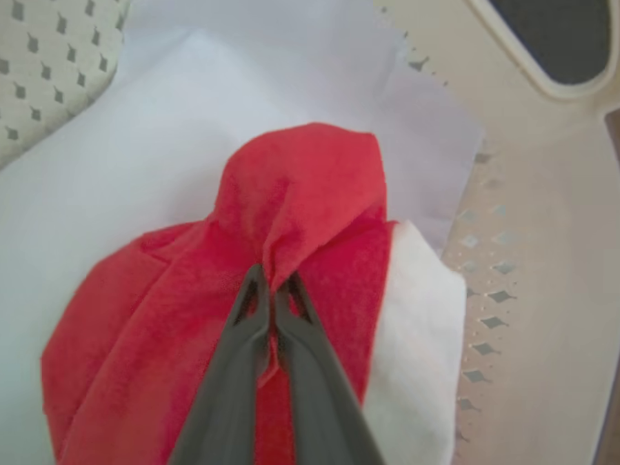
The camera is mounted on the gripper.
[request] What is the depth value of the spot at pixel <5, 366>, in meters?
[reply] 0.115 m.
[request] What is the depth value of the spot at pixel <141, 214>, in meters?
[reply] 0.153 m.
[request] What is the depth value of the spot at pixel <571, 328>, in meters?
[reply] 0.124 m.
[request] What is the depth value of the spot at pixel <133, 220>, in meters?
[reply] 0.151 m.
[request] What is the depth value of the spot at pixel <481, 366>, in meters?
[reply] 0.138 m.
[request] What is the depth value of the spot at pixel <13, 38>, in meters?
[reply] 0.104 m.
